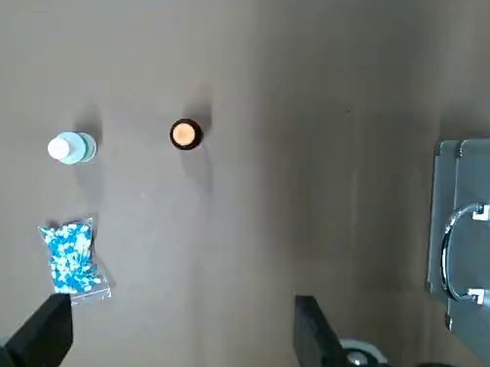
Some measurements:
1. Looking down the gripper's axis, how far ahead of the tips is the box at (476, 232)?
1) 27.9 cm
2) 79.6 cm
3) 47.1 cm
1)
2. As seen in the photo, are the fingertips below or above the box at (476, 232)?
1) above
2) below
2)
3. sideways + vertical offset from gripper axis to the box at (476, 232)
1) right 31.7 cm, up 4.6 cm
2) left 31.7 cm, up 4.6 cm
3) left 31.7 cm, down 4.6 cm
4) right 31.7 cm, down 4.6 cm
4)
